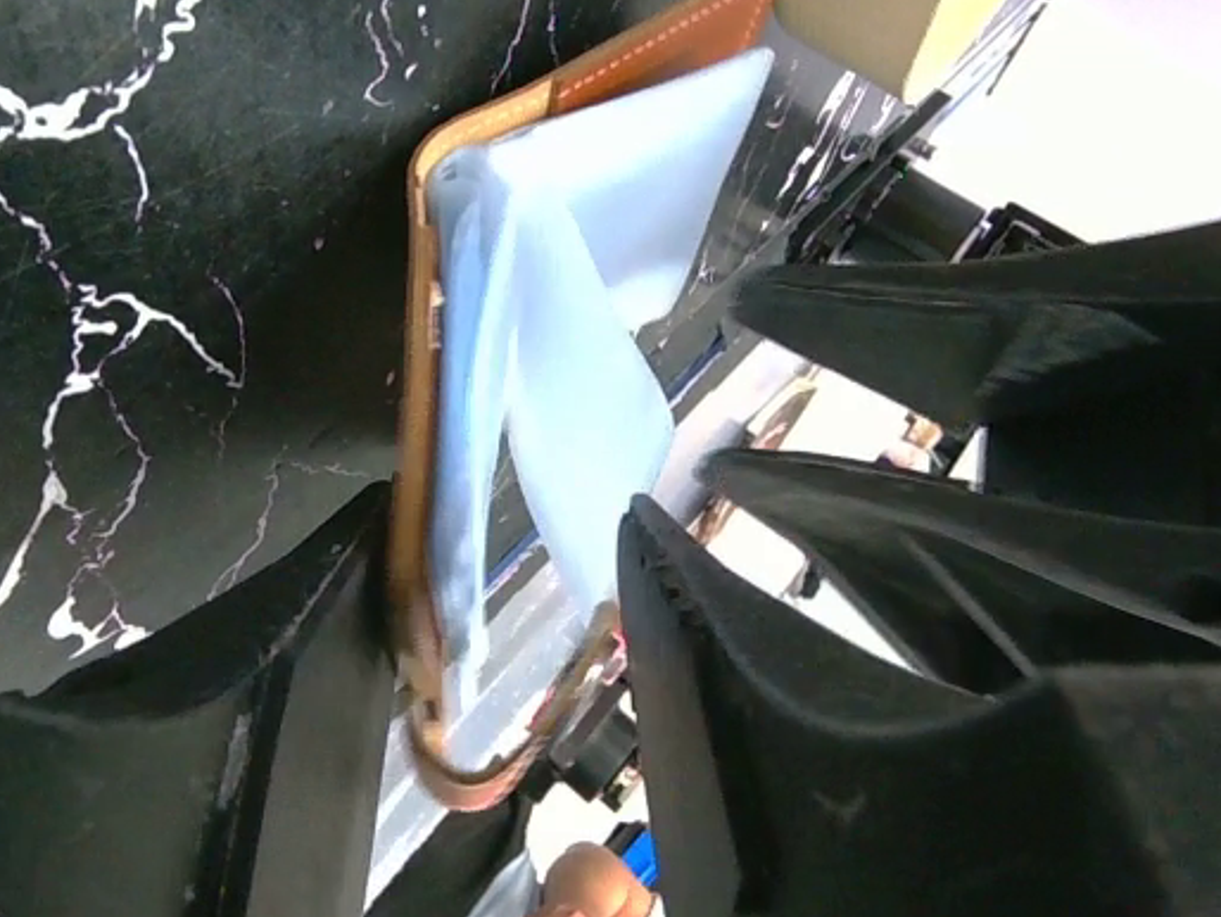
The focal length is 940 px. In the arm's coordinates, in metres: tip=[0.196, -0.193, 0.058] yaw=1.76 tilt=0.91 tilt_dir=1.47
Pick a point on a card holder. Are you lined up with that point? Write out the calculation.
Card holder: pixel (561, 200)
Spot straight below the gripper: (319, 349)
Offset right in the picture ≈ 0.043 m
Offset up in the picture ≈ 0.015 m
Picture right, in the arm's axes = (cos(yaw), sin(yaw)) = (cos(1.76), sin(1.76)) = (-0.188, 0.982)
Picture up, in the arm's axes = (-sin(yaw), cos(yaw)) = (-0.982, -0.188)
Move = offset right · picture right + offset up · picture up = 0.043 · (-0.188, 0.982) + 0.015 · (-0.982, -0.188) = (-0.023, 0.039) m
New position = tip + move = (0.196, -0.193) + (-0.023, 0.039) = (0.173, -0.154) m
Length of the move = √((-0.023)² + 0.039²) = 0.045 m
Lined up (within 0.02 m)? 0.045 ≥ 0.02, so no
